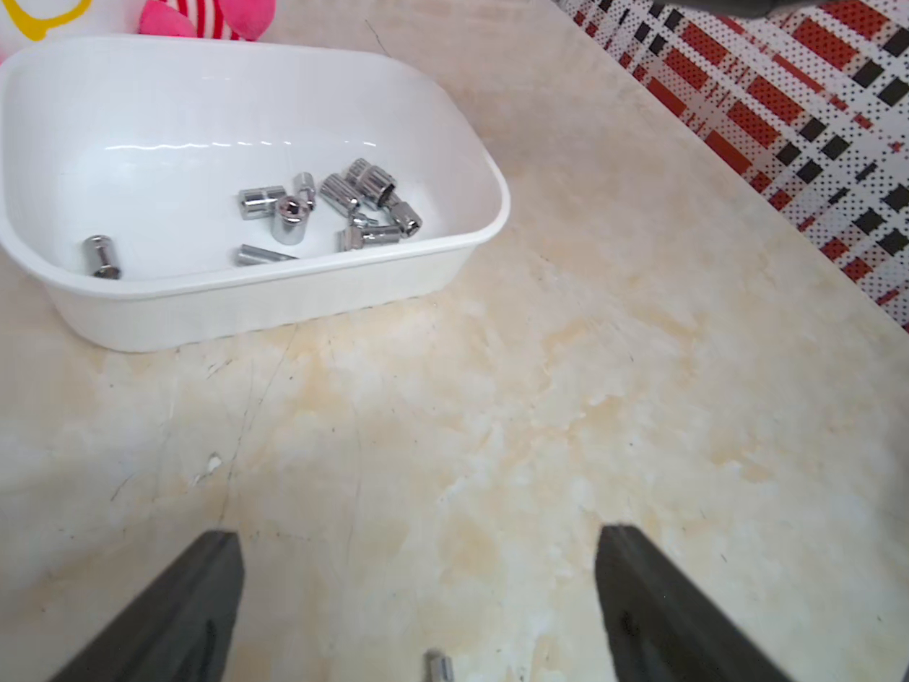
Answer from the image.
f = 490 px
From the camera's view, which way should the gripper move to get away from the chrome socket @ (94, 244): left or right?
Right.
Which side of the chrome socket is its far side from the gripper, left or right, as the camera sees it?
Left.
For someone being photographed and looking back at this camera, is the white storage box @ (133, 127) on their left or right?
Right.
